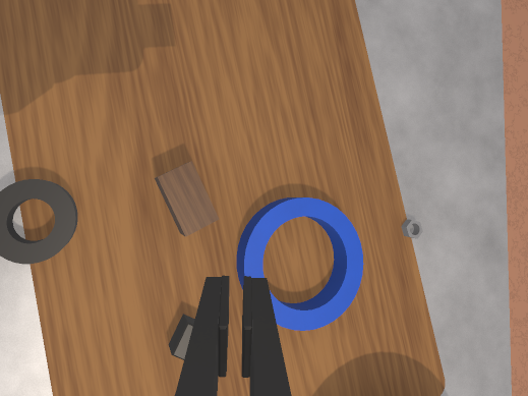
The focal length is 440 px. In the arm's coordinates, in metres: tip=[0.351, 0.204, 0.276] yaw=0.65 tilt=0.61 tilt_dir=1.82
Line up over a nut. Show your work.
Nut: at (416, 228)
Going straight down, the gripper lands at: (157, 227)
Error right in the image ≈ 0.245 m
Error up in the image ≈ 0.000 m
Image right, in the arm's axes = (cos(yaw), sin(yaw)) = (cos(0.65), sin(0.65)) = (0.796, 0.605)
Image up, in the arm's axes = (-sin(yaw), cos(yaw)) = (-0.605, 0.796)
Move = error right * image right + error up * image up = 0.245 * (0.796, 0.605) + 0.000 * (-0.605, 0.796) = (0.195, 0.148) m
Target = tip + move = (0.351, 0.204) + (0.195, 0.148) = (0.546, 0.352) m
Length of the move = sqrt(0.195^2 + 0.148^2) = 0.245 m
Lined up before moving (within 0.02 m)? 0.245 >= 0.02, so no
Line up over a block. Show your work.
Block: at (186, 199)
Going straight down, the gripper lands at: (157, 227)
Error right in the image ≈ 0.018 m
Error up in the image ≈ 0.024 m
Image right, in the arm's axes = (cos(yaw), sin(yaw)) = (cos(0.65), sin(0.65)) = (0.796, 0.605)
Image up, in the arm's axes = (-sin(yaw), cos(yaw)) = (-0.605, 0.796)
Move = error right * image right + error up * image up = 0.018 * (0.796, 0.605) + 0.024 * (-0.605, 0.796) = (0.000, 0.030) m
Target = tip + move = (0.351, 0.204) + (0.000, 0.030) = (0.351, 0.234) m
Length of the move = sqrt(0.000^2 + 0.030^2) = 0.030 m
Lined up before moving (within 0.02 m)? 0.030 >= 0.02, so no
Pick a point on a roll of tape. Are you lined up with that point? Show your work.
Roll of tape: at (4, 221)
Going straight down, the gripper lands at: (157, 227)
Error right in the image ≈ -0.109 m
Error up in the image ≈ 0.005 m
Image right, in the arm's axes = (cos(yaw), sin(yaw)) = (cos(0.65), sin(0.65)) = (0.796, 0.605)
Image up, in the arm's axes = (-sin(yaw), cos(yaw)) = (-0.605, 0.796)
Move = error right * image right + error up * image up = -0.109 * (0.796, 0.605) + 0.005 * (-0.605, 0.796) = (-0.090, -0.062) m
Target = tip + move = (0.351, 0.204) + (-0.090, -0.062) = (0.261, 0.142) m
Length of the move = sqrt((-0.090)^2 + (-0.062)^2) = 0.109 m
Lined up (within 0.02 m)? 0.109 >= 0.02, so no
